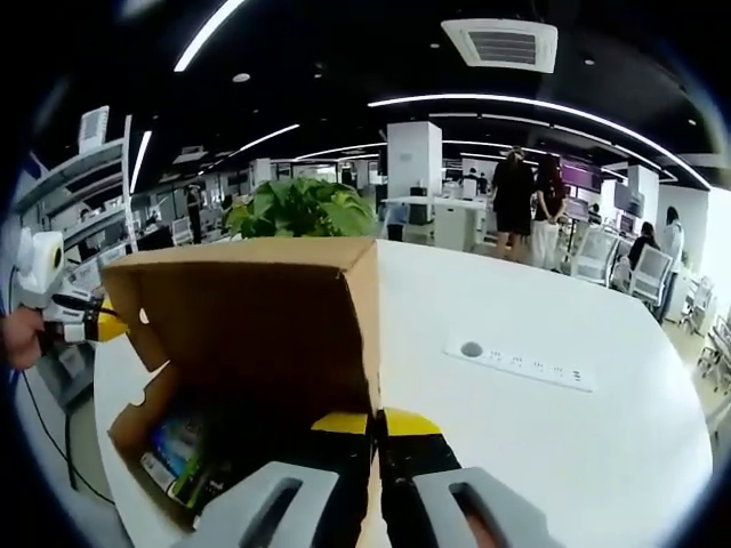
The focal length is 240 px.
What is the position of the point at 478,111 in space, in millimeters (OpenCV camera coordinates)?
(1990, -3542, 3363)

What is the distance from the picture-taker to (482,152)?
4.897m

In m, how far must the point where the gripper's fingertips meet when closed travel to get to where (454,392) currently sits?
0.229

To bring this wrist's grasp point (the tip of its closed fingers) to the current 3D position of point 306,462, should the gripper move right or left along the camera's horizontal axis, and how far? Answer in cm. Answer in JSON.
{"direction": "left", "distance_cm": 3.2}

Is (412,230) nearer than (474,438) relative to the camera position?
No

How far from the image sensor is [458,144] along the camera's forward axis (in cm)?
501.0

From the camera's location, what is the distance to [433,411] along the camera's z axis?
0.287 m

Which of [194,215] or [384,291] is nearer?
[384,291]

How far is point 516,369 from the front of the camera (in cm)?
33.8

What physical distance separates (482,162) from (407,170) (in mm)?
2163

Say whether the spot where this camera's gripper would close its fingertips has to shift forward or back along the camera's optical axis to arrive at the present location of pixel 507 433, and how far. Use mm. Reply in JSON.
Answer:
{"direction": "forward", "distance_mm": 110}

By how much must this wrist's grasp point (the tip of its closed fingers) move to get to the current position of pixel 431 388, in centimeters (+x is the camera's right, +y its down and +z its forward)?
(7.0, 8.2, 19.6)

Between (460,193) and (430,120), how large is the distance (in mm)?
1834

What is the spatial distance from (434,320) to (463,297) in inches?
5.40

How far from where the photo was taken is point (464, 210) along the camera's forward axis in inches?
106.59

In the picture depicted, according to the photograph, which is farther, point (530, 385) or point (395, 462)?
point (530, 385)

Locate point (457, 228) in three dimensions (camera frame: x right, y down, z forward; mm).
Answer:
(1037, -820, 2843)

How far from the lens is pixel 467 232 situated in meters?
2.876

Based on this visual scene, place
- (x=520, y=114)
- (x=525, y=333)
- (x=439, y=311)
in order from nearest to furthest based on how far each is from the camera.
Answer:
(x=525, y=333) < (x=439, y=311) < (x=520, y=114)

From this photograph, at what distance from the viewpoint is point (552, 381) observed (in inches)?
11.78

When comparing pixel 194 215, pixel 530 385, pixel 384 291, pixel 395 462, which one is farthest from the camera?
pixel 194 215

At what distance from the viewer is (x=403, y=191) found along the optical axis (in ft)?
15.970

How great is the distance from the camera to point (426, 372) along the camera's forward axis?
354 mm

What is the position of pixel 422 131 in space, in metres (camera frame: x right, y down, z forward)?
(0.988, -3.420, 4.187)

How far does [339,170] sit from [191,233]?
12.025 ft

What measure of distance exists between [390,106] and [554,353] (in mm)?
4982

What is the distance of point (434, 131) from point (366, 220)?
5233mm
